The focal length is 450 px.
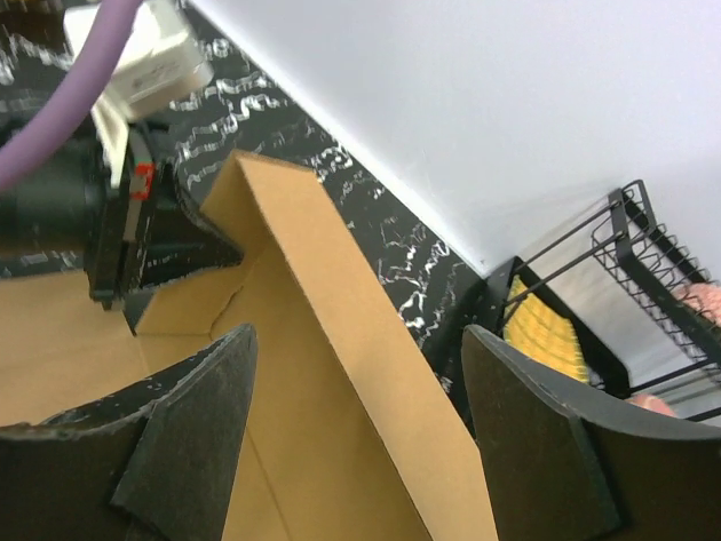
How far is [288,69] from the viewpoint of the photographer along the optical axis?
70.7cm

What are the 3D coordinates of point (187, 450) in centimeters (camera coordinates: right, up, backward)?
(-3.5, -3.6, -9.0)

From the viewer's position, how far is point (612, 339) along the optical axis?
0.729 m

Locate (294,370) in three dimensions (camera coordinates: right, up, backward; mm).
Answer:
(-45, -69, -308)

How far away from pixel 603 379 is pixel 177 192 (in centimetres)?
75.9

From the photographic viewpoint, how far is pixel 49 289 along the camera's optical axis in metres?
0.348

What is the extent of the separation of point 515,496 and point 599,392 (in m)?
0.030

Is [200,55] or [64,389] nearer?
[200,55]

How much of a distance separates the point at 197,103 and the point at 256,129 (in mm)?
80

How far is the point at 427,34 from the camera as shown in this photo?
0.600 m

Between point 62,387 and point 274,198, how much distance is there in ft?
0.692

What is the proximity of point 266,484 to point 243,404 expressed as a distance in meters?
0.223

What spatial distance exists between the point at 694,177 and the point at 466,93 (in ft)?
1.011

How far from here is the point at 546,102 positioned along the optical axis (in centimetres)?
58.3

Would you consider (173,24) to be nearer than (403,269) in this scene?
Yes

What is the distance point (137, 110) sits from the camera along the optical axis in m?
0.191

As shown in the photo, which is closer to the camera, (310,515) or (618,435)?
(618,435)

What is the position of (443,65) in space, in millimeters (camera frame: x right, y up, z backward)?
(113, 280, -612)

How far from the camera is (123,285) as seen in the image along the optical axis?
249mm

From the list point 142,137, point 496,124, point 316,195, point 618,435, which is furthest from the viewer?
point 496,124

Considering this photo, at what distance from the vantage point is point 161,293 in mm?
322

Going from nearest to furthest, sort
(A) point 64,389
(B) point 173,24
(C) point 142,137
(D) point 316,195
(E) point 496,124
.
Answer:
(B) point 173,24 → (C) point 142,137 → (D) point 316,195 → (A) point 64,389 → (E) point 496,124

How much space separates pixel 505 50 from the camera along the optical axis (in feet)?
1.875
